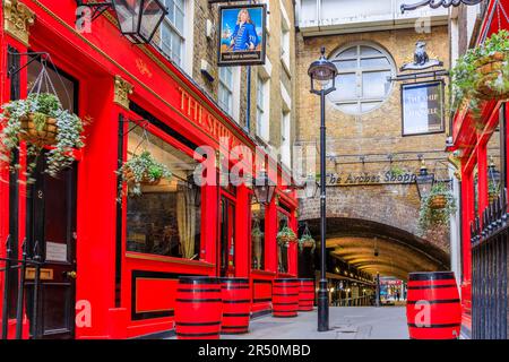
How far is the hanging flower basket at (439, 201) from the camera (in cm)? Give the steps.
Edge pixels: (429, 202), (446, 202)
True size ≈ 32.5 cm
Size in pixels = 446 − 429 = 17 px
Focal length ≈ 650 px
Distance = focal length × true size ÷ size in pixels = 650 × 32.5 ÷ 17 = 1242.6 cm
